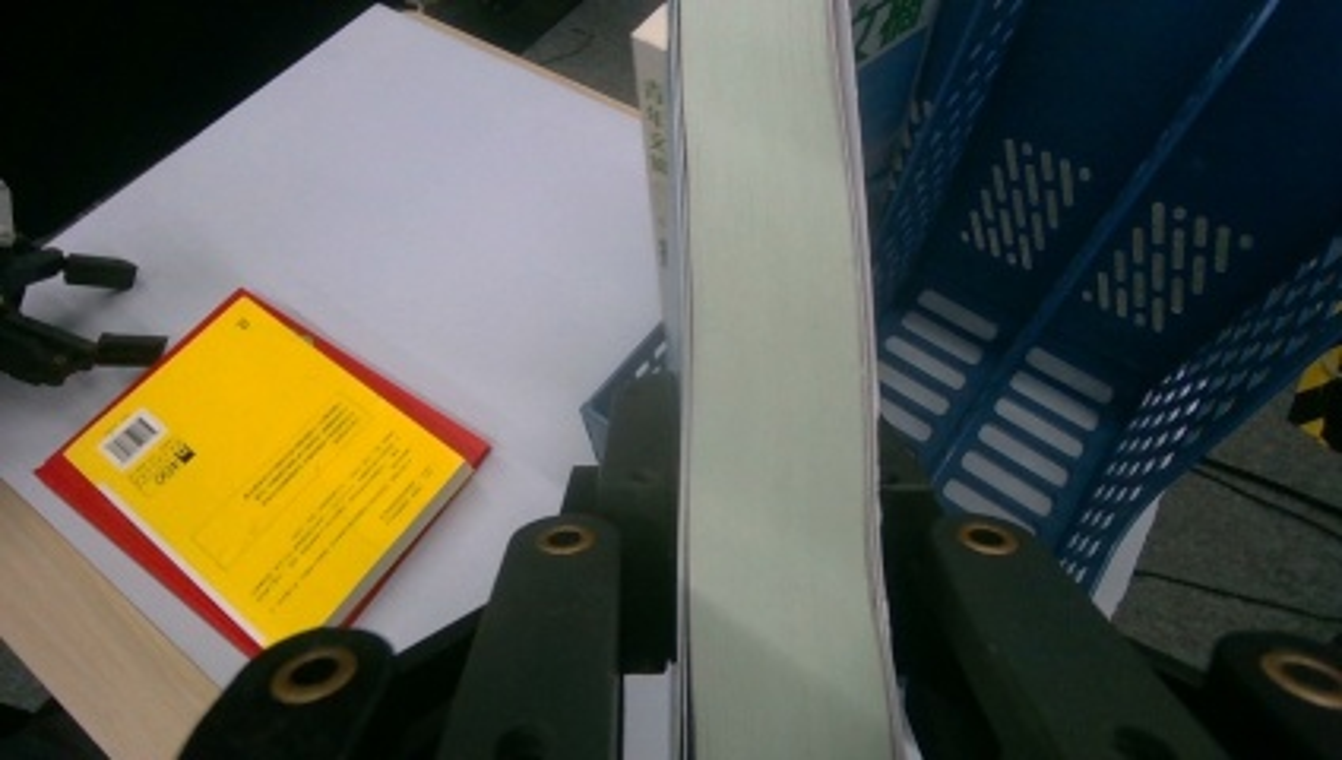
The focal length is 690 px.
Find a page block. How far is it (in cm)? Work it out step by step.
Position in the image: (770, 394)
Edge pixels: (682, 385), (875, 374)
Size in the image = sqrt((875 - 682)^2 + (385 - 374)^2) = 193 px
Actual size: about 2.1 cm
Depth = focal length * actual size / size in the image = 690 * 2.1 / 193 = 7.5 cm
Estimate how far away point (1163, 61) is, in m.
0.305
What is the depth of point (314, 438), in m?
0.429
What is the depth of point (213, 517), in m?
0.408
